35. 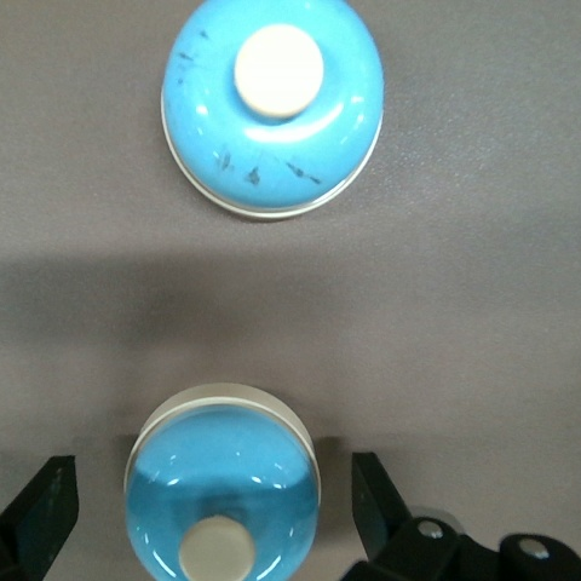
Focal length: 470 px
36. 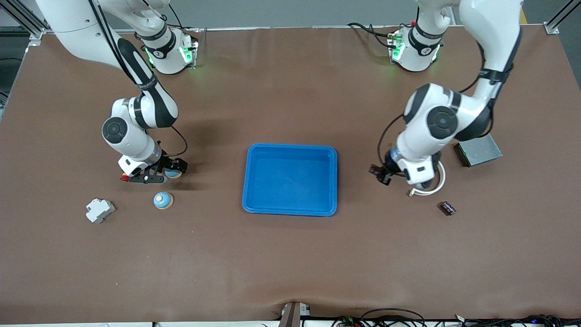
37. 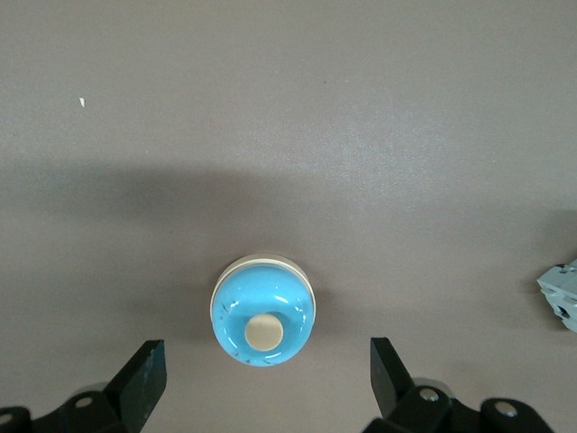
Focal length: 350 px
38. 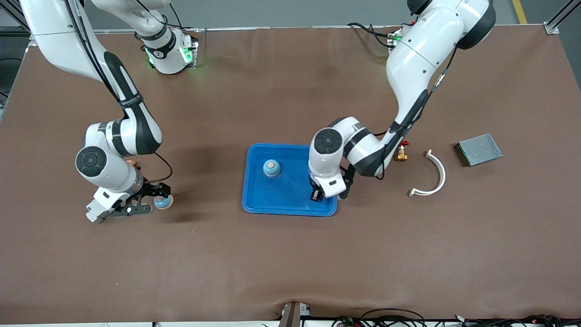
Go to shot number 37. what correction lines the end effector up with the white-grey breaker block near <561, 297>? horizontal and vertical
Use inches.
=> right: 7.0; up: 0.2
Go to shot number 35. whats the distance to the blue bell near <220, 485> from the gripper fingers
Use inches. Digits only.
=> 1.6
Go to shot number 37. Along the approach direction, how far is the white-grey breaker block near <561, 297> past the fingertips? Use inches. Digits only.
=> 1.8
